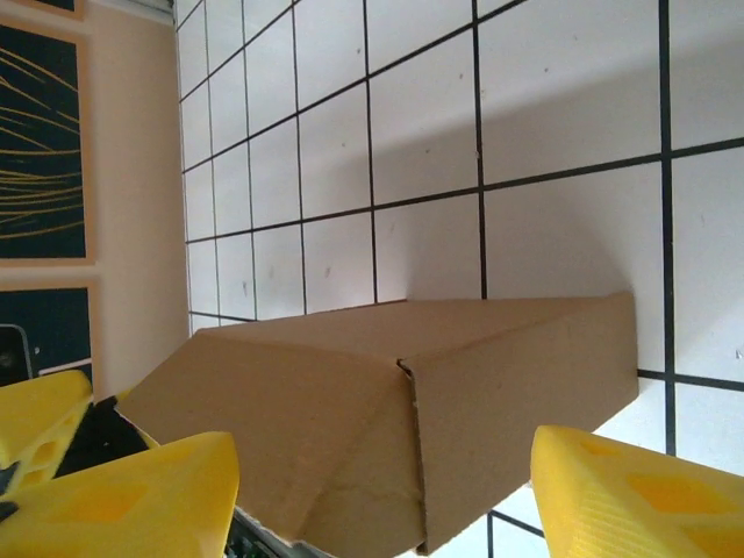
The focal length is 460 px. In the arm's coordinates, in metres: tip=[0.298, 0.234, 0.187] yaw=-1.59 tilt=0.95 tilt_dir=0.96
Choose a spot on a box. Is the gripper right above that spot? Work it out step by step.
Box: at (395, 407)
Where the gripper would land: (672, 355)
Offset right in the image ≈ -0.017 m
Offset up in the image ≈ 0.003 m
Image right, in the arm's axes = (cos(yaw), sin(yaw)) = (cos(-1.59), sin(-1.59)) = (-0.019, -1.000)
Image up, in the arm's axes = (-sin(yaw), cos(yaw)) = (1.000, -0.019)
Move = offset right × image right + offset up × image up = -0.017 × (-0.019, -1.000) + 0.003 × (1.000, -0.019) = (0.003, 0.017) m
New position = tip + move = (0.298, 0.234) + (0.003, 0.017) = (0.301, 0.251) m
Length of the move = √(0.003² + 0.017²) = 0.017 m
Lined up (within 0.02 m)? 0.017 < 0.02, so yes
